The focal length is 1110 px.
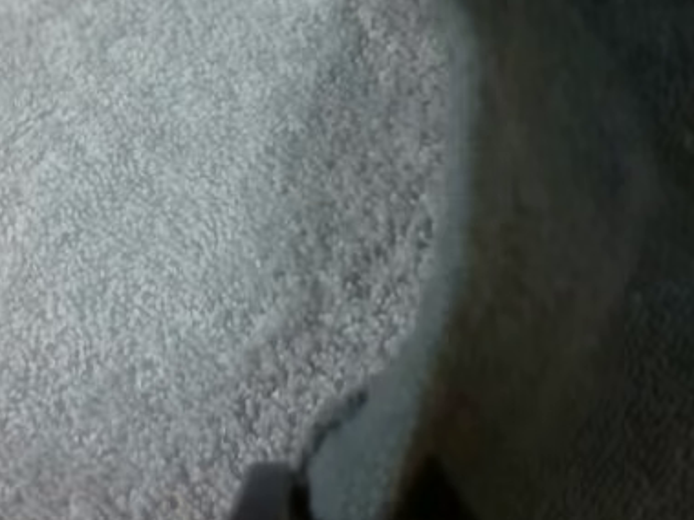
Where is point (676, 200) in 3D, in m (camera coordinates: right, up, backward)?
(0.056, 0.010, -0.194)

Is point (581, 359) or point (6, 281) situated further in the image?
point (6, 281)

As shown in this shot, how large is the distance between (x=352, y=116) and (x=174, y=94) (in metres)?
0.039

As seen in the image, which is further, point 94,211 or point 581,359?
point 94,211

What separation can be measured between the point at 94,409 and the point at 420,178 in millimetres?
81

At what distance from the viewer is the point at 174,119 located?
239mm

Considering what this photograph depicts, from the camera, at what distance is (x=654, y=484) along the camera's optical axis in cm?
17.7

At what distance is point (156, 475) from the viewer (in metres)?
0.213

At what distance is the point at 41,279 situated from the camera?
22.8cm

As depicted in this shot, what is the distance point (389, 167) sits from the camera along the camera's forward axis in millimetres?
232

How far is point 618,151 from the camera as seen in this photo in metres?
0.198

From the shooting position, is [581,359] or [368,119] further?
[368,119]

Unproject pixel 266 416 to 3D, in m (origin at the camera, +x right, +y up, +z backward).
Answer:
(-0.016, -0.030, -0.215)

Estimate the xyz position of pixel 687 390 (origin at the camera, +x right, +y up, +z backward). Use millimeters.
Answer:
(54, -21, -181)

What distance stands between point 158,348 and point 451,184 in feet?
0.219

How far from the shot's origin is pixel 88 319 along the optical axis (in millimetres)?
225

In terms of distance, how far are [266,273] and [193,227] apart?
19mm

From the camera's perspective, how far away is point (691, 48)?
203 mm

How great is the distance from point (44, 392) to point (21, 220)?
3.8cm

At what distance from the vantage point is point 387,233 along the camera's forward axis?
8.94 inches

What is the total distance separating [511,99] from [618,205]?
0.087 ft
